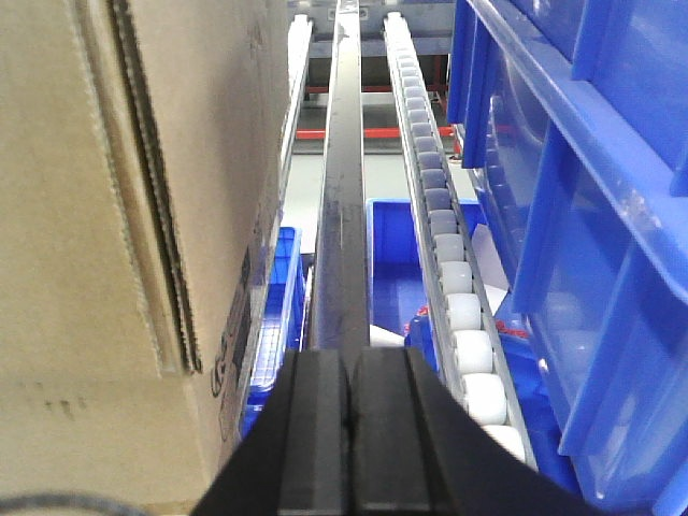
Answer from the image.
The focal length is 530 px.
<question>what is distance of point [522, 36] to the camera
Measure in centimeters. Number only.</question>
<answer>32.4</answer>
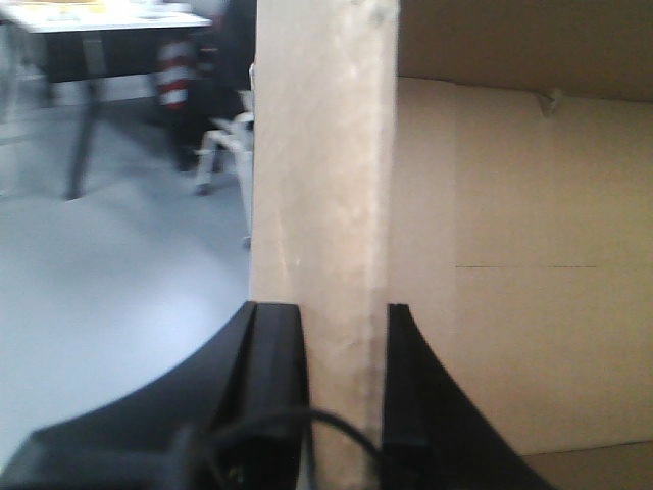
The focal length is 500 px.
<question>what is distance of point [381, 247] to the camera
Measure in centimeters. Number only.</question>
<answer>7.9</answer>
